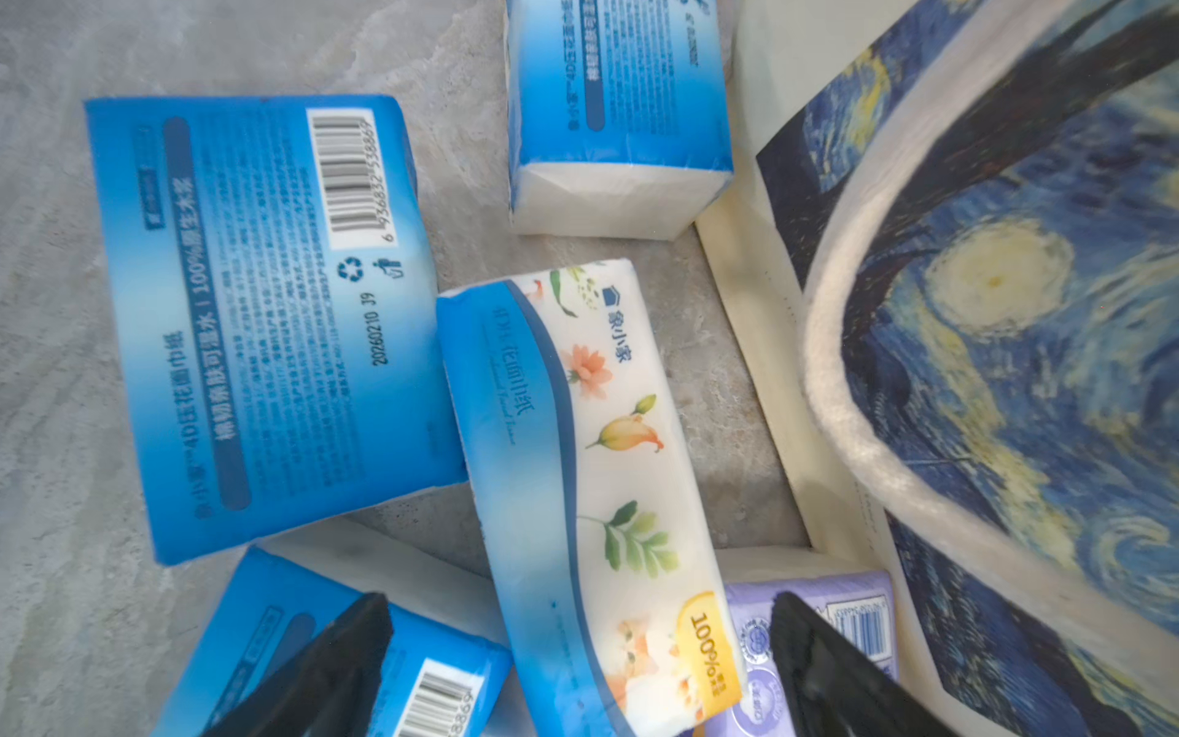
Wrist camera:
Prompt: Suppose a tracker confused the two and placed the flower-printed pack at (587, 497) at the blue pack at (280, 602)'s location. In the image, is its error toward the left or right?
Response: left

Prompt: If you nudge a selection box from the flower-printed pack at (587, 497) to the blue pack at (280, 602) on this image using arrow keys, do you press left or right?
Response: left

